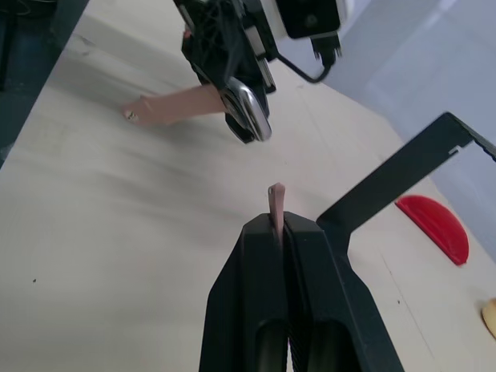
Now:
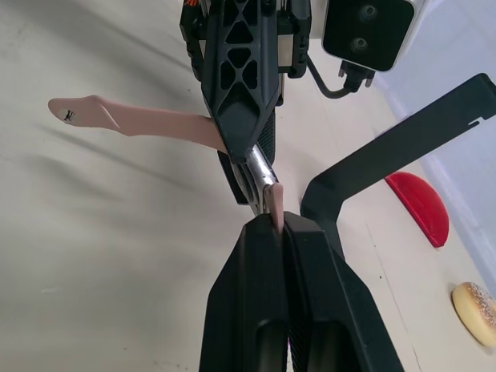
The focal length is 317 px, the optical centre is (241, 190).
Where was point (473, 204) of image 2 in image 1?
[495, 215]
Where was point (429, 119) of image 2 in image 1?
[412, 153]
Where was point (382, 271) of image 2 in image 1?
[400, 296]
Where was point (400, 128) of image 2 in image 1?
[388, 164]
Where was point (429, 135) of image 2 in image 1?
[416, 166]
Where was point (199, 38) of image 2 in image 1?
moved
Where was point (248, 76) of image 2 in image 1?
moved
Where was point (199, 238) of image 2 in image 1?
hidden
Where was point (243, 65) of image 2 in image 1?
moved
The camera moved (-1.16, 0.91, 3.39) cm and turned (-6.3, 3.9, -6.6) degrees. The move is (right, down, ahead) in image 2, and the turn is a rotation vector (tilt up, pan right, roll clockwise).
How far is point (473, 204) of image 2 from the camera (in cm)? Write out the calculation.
Same point in image 1: (495, 215)
Lens distortion: too large to triangulate
Depth ≈ 75.4 cm
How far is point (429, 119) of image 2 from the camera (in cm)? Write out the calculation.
Same point in image 1: (412, 153)
Lens distortion: small
Corrected for the turn = (412, 153) rotated by (6.3, -3.9, 6.6) degrees = (392, 138)
Parallax in x = 392 - 429 = -37 px
Pixels from centre = 392 - 241 = 151 px
Depth = (focal length * move right - pixels from centre * move ahead) / parallax = (317 * (-1.16) - 151 * 3.39) / (-37) = (-367.72 - 511.89) / (-37) = -879.61 / (-37) = 23.8 cm
